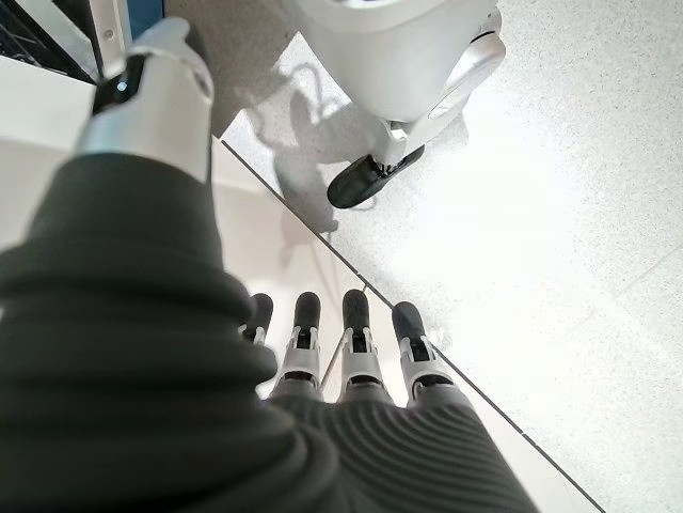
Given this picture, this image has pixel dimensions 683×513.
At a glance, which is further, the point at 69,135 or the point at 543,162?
the point at 543,162

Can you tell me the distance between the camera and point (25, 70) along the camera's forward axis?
1.033 ft

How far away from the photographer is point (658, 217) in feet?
1.719

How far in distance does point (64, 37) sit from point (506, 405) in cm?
91.7

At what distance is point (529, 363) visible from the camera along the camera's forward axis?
59.2 centimetres

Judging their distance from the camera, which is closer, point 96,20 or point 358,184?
point 96,20

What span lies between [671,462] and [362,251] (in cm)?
60.8

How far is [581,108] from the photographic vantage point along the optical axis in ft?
1.724

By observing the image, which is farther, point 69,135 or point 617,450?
point 617,450

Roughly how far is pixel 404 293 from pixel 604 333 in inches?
12.47

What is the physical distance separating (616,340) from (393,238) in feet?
1.271

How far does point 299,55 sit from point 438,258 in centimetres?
44.3

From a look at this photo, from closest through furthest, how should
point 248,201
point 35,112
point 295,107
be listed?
point 35,112
point 248,201
point 295,107

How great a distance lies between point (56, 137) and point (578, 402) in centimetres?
80.3

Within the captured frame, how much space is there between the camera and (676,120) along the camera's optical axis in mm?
503

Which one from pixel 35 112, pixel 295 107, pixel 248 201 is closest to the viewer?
pixel 35 112

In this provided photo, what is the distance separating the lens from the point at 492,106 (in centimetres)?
55.0

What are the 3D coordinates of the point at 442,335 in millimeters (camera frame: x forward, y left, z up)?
(620, -225, -181)

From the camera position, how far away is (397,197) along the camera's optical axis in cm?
60.5

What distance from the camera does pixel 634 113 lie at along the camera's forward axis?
513mm

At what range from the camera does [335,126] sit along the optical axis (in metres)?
0.611

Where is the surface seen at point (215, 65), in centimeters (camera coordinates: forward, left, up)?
(64.7, 20.1, 32.7)

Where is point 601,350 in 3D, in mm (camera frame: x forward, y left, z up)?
(565, -463, -186)
